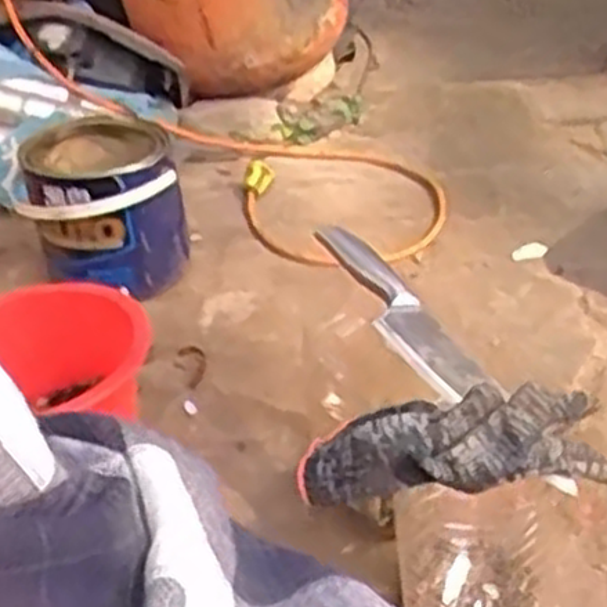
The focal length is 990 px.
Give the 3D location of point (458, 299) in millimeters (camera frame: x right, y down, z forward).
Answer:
(158, -4, 1005)

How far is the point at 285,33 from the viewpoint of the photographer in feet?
4.459

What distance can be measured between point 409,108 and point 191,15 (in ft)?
1.070

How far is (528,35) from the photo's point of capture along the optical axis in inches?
62.07

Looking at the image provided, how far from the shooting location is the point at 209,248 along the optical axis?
1.121 m

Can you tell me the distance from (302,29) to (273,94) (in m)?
0.102

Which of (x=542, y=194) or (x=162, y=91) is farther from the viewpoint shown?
(x=162, y=91)

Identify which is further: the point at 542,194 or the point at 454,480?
the point at 542,194

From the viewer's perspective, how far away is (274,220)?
45.62 inches

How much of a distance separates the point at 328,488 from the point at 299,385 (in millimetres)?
334

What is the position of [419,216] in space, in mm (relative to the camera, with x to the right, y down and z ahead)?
(132, -98, 1123)

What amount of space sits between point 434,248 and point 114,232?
13.53 inches

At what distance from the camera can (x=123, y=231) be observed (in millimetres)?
1010

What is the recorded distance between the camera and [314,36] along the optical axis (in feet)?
4.573

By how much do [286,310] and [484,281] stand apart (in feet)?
0.674

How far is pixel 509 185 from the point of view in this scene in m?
1.180

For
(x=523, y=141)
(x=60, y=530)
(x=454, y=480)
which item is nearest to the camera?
(x=60, y=530)

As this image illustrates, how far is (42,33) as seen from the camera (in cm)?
130.0

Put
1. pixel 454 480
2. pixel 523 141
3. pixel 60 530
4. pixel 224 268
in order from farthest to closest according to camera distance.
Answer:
pixel 523 141 > pixel 224 268 > pixel 454 480 > pixel 60 530

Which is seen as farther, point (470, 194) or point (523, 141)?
point (523, 141)

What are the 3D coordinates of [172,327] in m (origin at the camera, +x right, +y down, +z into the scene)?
(-0.134, 0.024, 1.017)

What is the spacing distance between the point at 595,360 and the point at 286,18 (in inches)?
27.17

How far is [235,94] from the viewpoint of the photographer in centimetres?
141.9
